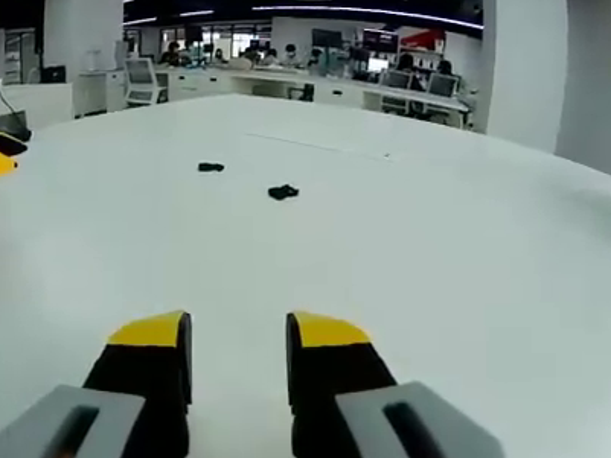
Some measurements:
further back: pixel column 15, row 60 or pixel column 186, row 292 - pixel column 15, row 60
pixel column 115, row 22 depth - 3.39 metres
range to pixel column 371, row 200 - 0.36 metres
